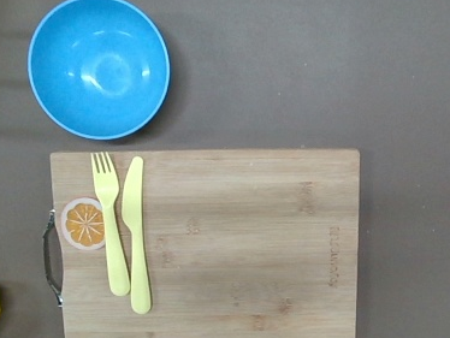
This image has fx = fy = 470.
> Panning which way, right or left, would be sensible if you want the orange at (81, 217) centred in the shot?
Left.
> Would the left arm have the shorter reach to the orange at (81, 217), if arms stood at the photo's left and right edges?
Yes.
